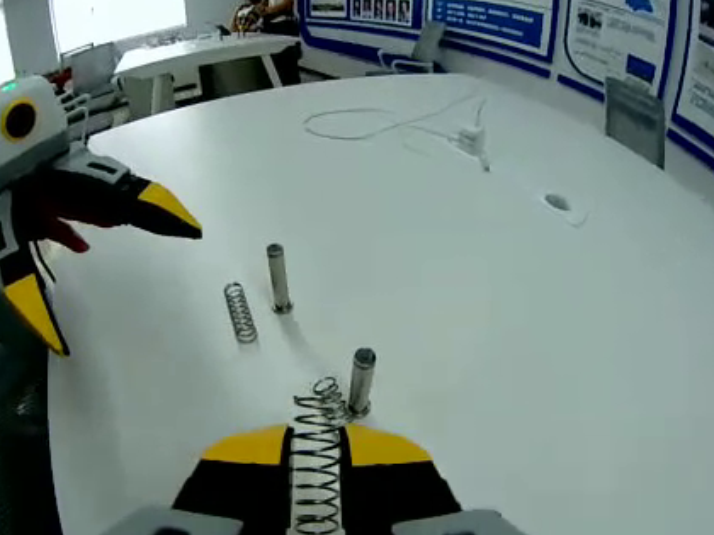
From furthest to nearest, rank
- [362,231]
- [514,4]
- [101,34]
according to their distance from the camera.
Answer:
[101,34]
[514,4]
[362,231]

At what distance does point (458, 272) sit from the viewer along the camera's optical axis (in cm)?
31.9

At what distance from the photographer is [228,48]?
1.767 m

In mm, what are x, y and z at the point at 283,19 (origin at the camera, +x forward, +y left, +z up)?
(2179, 504, 1861)

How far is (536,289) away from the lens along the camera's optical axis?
306 millimetres

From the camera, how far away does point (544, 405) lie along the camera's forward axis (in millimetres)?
218

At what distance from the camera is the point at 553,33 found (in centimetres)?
159.5

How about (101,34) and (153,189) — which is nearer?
(153,189)

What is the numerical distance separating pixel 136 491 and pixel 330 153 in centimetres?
46.8

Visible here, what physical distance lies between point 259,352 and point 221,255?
0.394ft

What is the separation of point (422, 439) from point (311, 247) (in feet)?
0.660

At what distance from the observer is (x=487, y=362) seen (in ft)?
0.807

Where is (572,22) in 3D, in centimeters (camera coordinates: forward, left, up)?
(144.9, -131.2, 139.6)

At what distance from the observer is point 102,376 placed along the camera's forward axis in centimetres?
20.9

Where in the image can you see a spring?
(313, 469)

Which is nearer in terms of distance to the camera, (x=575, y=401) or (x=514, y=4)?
(x=575, y=401)

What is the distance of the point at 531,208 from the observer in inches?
16.48

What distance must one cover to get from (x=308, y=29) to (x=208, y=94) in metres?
1.852
